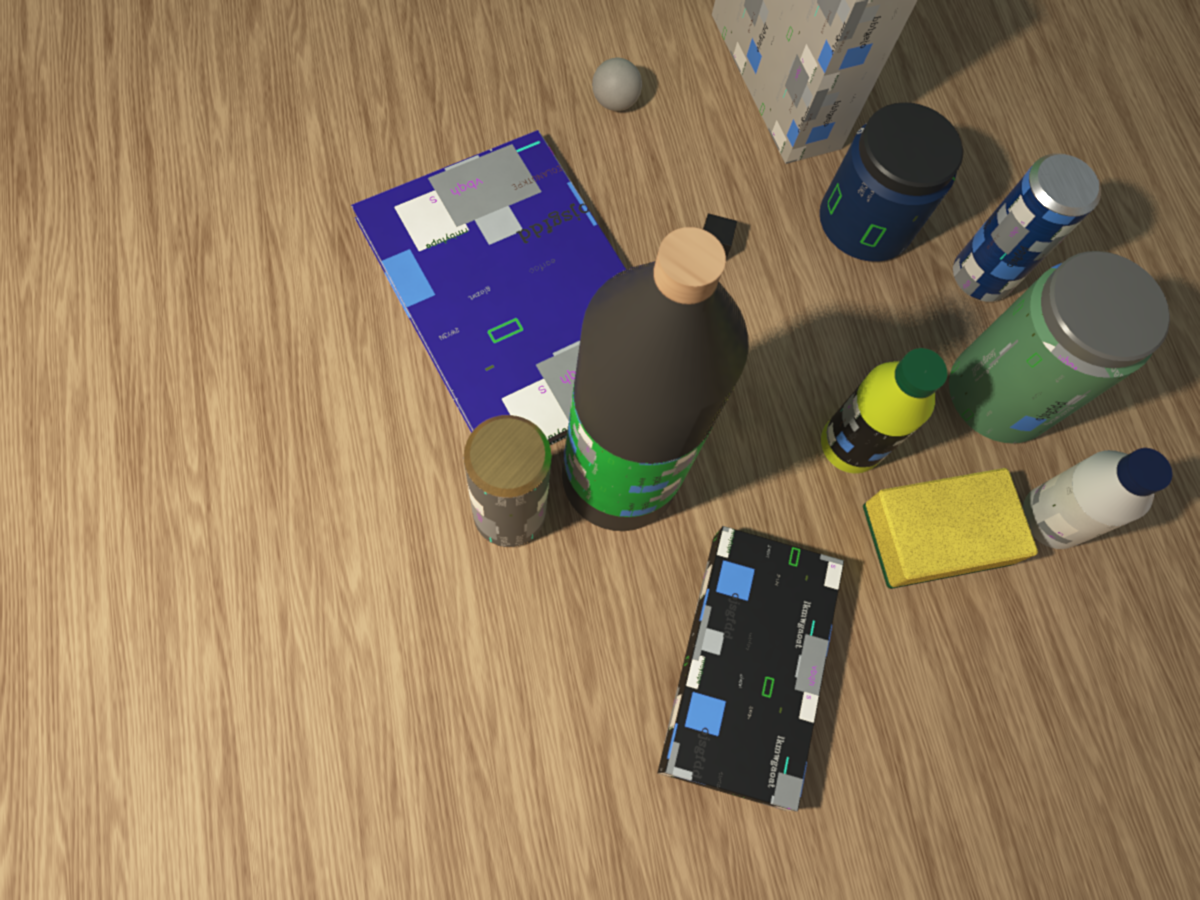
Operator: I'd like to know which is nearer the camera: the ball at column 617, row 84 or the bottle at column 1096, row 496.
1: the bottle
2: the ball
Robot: 1: the bottle
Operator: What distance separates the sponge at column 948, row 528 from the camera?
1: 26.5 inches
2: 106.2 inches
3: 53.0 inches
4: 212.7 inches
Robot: 1: 26.5 inches
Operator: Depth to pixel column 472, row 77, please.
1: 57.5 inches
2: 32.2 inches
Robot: 2: 32.2 inches
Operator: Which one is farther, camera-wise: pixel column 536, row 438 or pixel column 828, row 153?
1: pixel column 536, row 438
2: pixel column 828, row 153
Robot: 2: pixel column 828, row 153
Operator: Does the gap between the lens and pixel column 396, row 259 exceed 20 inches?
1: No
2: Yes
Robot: 2: Yes
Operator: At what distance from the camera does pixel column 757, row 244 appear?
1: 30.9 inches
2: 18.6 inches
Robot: 1: 30.9 inches
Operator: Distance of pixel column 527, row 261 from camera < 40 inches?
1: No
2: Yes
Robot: 2: Yes
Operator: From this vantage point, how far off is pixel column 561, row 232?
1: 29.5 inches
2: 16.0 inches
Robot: 1: 29.5 inches
